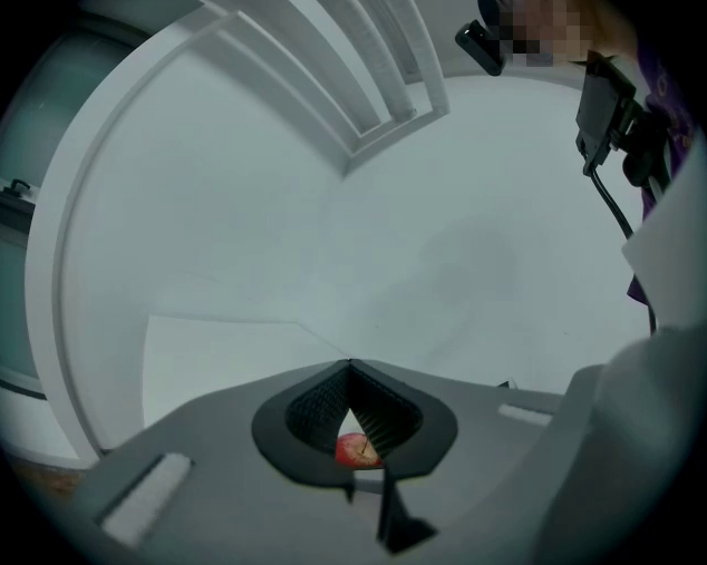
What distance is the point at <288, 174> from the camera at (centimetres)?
58 cm, roughly.
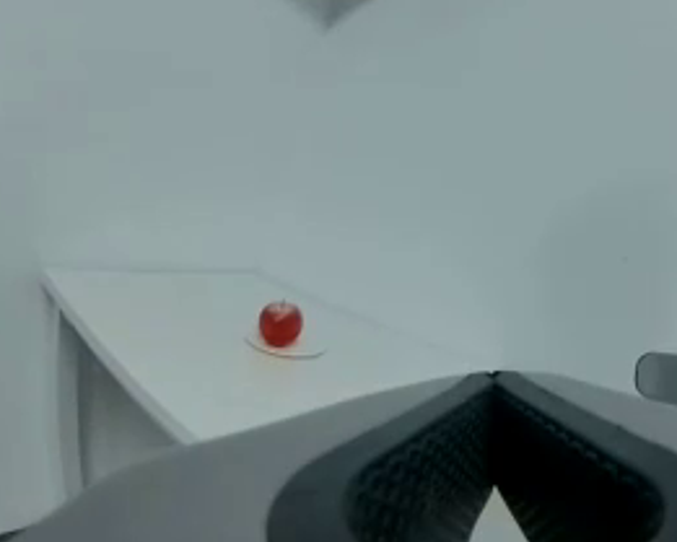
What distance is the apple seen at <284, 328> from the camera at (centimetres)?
76 cm, roughly.
